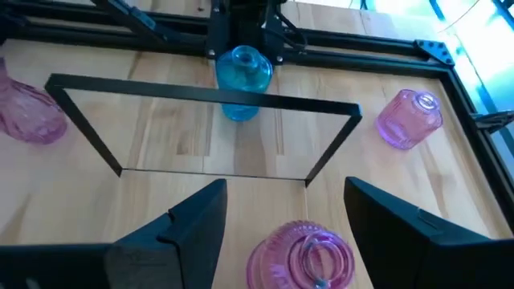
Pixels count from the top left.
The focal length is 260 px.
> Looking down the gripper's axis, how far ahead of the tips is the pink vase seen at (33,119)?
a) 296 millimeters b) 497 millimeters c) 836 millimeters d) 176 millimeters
d
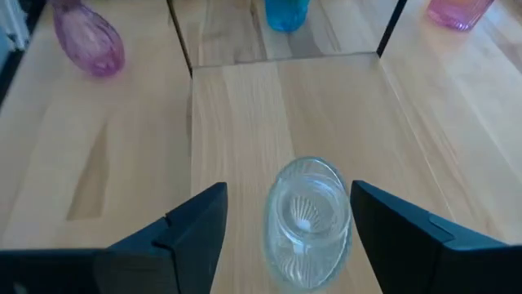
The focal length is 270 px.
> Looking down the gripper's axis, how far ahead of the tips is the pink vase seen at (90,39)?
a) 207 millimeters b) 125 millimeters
a
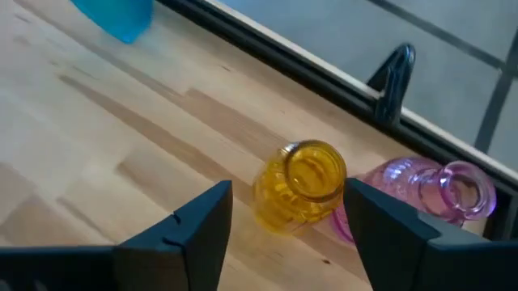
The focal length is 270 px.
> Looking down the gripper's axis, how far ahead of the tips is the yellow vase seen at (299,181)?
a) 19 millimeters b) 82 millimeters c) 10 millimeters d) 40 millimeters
d
